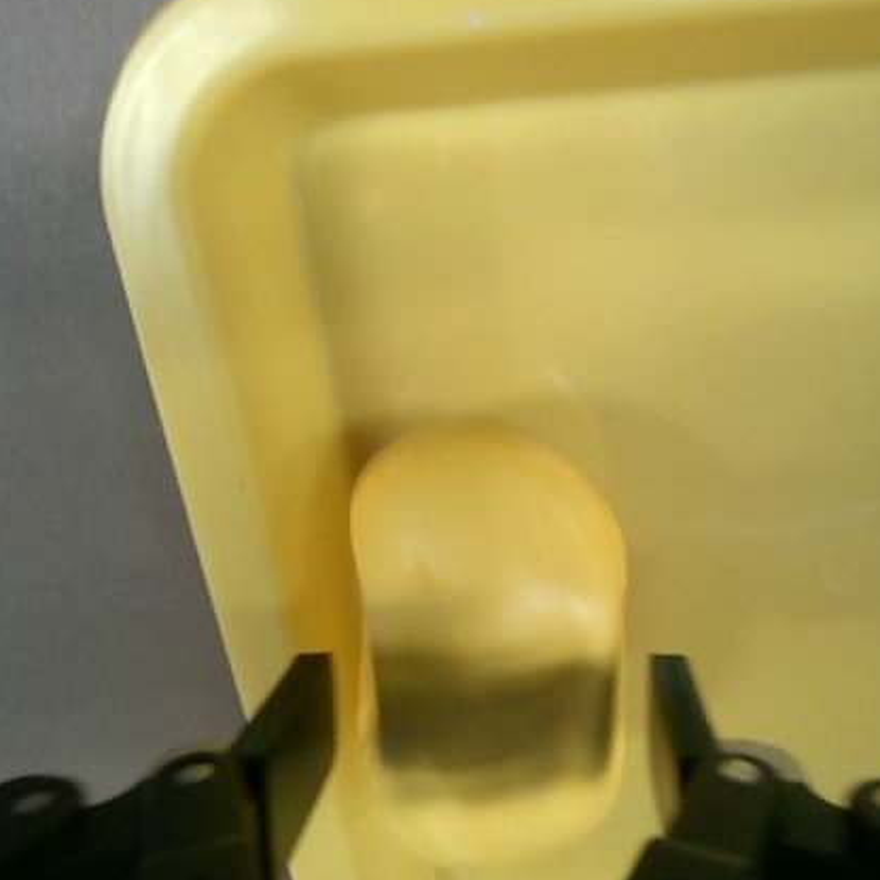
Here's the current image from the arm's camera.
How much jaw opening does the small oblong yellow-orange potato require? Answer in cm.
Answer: 4.9 cm
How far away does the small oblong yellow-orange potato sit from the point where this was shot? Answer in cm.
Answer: 14.5 cm
